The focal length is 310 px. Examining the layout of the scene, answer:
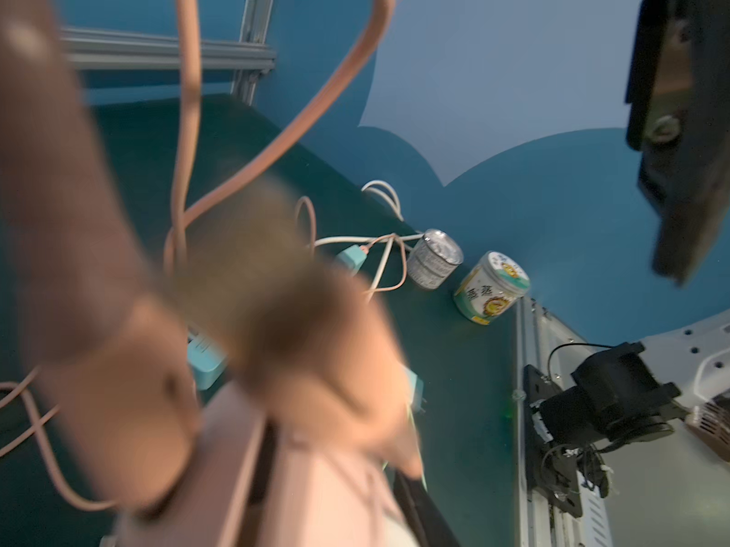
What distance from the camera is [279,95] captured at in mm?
634

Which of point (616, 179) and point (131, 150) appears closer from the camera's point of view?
point (131, 150)

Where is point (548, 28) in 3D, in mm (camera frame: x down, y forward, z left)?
(-327, 497, -257)

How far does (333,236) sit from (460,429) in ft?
0.969

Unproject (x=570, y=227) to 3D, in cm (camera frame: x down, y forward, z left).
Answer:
(-7.5, 60.6, -36.8)

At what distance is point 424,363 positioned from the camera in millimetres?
400

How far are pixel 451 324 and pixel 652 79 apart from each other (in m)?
0.385

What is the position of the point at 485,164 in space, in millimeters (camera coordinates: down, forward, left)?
(-181, 596, -213)

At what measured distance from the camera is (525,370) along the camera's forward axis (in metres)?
0.498

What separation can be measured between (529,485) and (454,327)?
0.202 metres

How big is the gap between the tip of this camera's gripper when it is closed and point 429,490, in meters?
0.255

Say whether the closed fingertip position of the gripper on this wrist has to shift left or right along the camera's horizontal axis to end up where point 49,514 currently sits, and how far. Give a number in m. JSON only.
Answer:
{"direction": "left", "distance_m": 0.176}

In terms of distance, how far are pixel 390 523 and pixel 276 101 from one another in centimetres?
71.9

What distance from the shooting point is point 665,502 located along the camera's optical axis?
47.9 cm

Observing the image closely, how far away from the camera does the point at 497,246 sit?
655mm

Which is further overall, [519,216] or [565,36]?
[519,216]

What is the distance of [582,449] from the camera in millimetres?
404

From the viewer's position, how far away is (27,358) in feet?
0.626

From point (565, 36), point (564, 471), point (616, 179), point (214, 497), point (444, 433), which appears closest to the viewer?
point (214, 497)

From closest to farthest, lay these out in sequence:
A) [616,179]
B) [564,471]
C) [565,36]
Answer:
[564,471] < [565,36] < [616,179]

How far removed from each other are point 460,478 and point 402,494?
11.72 inches

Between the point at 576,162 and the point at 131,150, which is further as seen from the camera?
the point at 576,162

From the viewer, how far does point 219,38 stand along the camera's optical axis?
0.535 metres

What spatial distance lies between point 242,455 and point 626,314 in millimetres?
795

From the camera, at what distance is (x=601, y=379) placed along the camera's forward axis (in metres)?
0.369

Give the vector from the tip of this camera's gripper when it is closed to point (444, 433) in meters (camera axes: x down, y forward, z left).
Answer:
(0.113, 0.255, -0.098)

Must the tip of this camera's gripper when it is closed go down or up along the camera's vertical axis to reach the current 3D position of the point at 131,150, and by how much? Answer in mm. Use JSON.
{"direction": "up", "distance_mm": 204}
